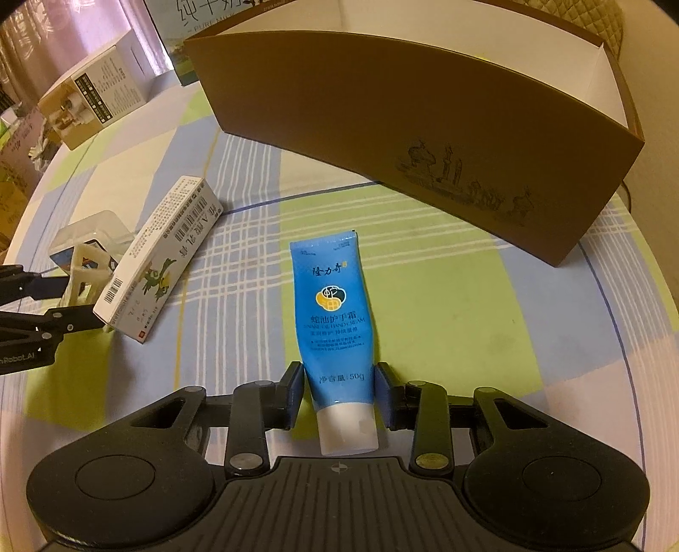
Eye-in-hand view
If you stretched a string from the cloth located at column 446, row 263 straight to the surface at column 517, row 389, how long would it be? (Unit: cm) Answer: 9
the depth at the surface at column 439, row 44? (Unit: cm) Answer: 29
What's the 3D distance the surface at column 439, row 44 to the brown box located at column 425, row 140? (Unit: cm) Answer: 26
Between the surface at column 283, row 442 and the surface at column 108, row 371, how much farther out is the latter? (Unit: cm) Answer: 3
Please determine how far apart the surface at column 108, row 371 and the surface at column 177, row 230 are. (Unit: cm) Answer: 12
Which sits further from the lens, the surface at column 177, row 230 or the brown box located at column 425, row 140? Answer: surface at column 177, row 230
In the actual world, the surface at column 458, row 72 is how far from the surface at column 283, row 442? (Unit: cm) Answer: 21
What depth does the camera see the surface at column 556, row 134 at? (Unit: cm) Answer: 11
